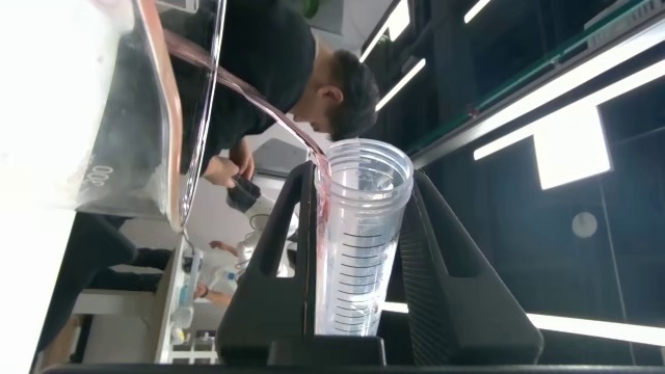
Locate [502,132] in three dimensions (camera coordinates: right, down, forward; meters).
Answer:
(1.843, -0.621, 3.585)

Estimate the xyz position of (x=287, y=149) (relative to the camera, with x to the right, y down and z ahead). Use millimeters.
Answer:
(-249, -243, 1977)

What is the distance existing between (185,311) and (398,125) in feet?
14.951

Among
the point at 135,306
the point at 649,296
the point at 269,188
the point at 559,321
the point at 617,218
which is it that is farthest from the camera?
the point at 559,321

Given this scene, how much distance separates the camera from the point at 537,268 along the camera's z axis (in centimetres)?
317.2

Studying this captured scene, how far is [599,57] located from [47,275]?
3158 millimetres

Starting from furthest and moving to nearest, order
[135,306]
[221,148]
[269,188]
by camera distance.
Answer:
[269,188] > [135,306] > [221,148]

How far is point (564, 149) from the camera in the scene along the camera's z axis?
2853 millimetres

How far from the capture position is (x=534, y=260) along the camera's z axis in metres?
3.197

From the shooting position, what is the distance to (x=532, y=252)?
322.3 centimetres

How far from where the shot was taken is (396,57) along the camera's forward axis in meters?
5.249

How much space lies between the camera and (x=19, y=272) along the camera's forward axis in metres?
0.211

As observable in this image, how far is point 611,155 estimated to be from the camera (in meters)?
2.601

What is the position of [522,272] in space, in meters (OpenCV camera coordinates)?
(1.904, 0.814, 3.317)

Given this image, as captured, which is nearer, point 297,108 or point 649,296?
point 297,108

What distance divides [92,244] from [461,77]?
167.33 inches

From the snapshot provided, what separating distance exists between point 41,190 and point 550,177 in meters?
3.492

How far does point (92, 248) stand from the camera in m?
0.601

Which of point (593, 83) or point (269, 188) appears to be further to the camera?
point (593, 83)

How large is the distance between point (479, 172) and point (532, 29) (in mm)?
1526

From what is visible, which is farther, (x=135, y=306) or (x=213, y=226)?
(x=213, y=226)

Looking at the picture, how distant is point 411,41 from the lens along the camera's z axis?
495.8 centimetres

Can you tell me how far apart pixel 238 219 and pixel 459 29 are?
11.434 ft
